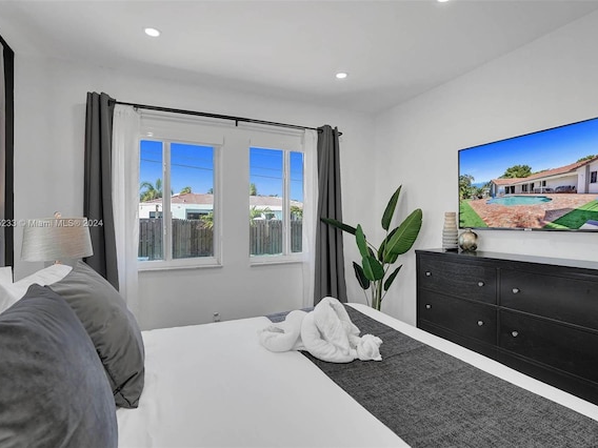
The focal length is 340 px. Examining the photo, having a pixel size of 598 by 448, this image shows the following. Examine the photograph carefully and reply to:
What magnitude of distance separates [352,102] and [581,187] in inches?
90.7

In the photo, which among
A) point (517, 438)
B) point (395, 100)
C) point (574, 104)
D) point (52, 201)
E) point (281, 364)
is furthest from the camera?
point (395, 100)

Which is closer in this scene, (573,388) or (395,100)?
(573,388)

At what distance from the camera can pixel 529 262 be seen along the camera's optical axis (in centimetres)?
213

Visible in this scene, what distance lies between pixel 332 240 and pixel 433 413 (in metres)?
2.67

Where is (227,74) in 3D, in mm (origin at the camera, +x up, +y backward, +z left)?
(1334, -3063, 631)

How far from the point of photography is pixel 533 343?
210 cm

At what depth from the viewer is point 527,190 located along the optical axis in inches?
99.5

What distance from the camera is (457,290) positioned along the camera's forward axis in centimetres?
263

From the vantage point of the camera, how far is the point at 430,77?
311cm

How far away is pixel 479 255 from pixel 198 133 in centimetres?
270

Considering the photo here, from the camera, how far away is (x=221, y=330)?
1941 millimetres

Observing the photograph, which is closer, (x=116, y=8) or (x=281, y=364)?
(x=281, y=364)

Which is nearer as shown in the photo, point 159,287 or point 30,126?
point 30,126

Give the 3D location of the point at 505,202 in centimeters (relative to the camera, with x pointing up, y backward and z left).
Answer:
(17, -267, -163)

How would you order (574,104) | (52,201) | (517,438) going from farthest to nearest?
1. (52,201)
2. (574,104)
3. (517,438)

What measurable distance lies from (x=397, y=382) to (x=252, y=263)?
2.43 metres

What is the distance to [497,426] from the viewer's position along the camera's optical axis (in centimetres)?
102

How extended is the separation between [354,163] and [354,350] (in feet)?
9.40

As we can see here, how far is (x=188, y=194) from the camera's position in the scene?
3.43 m

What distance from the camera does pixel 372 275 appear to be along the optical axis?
139 inches

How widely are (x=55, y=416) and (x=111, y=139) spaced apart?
277 cm

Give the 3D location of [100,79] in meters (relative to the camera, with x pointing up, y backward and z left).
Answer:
(1.24, -2.97, 1.70)
